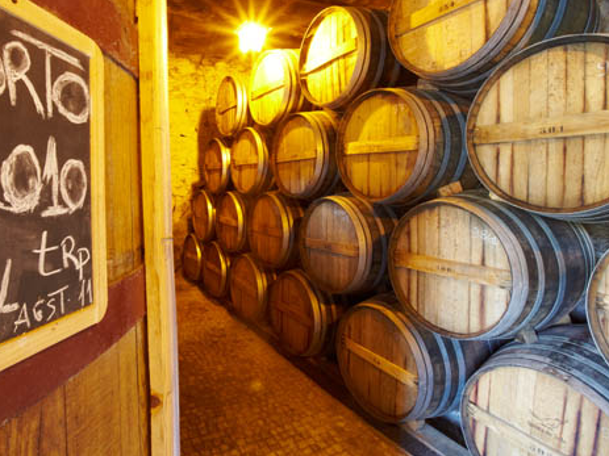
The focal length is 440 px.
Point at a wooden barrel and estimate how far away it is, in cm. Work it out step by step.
Location: (486, 267)
Opposite edges: (388, 262), (588, 275)
Size in the image = sqrt((588 - 388)^2 + (275 - 262)^2) = 200 px
Real size ≈ 90.0 cm
Depth = focal length * real size / size in the image = 440 * 90.0 / 200 = 198.0 cm
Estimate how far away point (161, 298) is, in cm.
129.4
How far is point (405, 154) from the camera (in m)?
2.319
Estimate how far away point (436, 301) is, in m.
2.179
